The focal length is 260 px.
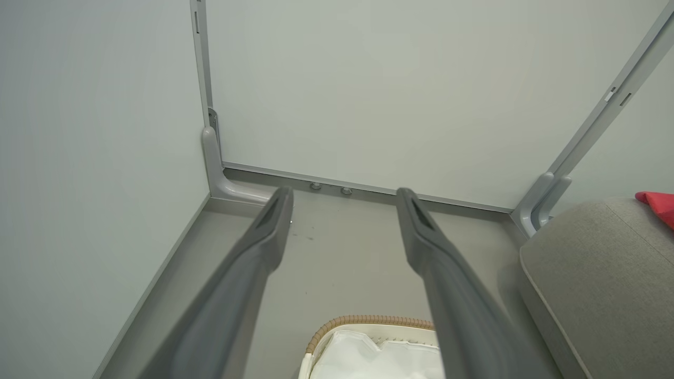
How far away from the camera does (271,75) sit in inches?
23.01

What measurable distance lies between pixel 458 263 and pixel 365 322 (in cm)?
37.3

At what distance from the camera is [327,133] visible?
67.4 cm

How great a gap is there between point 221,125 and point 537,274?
82.4cm

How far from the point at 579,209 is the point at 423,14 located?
1.686 feet

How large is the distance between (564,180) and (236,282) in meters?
0.979

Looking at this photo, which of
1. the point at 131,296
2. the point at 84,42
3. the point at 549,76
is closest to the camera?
the point at 84,42

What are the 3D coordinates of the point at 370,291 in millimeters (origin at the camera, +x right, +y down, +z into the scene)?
(77, 259, 593)

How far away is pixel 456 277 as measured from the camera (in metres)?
0.068

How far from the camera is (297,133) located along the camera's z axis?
67.4 cm

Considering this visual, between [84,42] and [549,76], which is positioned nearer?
[84,42]

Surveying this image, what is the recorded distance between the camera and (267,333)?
483mm

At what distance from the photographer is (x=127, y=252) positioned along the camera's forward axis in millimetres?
357

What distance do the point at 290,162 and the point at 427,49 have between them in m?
0.440

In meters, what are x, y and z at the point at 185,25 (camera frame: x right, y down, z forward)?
(-0.245, -0.250, 0.398)

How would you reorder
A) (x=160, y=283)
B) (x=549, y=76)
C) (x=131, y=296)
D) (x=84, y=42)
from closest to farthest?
(x=84, y=42), (x=131, y=296), (x=160, y=283), (x=549, y=76)

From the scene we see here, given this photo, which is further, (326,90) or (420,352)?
(326,90)

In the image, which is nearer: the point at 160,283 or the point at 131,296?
the point at 131,296

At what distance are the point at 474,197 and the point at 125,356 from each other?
91.5 cm

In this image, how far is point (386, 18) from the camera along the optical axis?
1.696ft

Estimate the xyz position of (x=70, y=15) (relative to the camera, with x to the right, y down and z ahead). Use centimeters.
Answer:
(-24.5, -15.1, 21.4)

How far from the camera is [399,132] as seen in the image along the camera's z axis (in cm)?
67.2

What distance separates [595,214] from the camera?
1.557ft
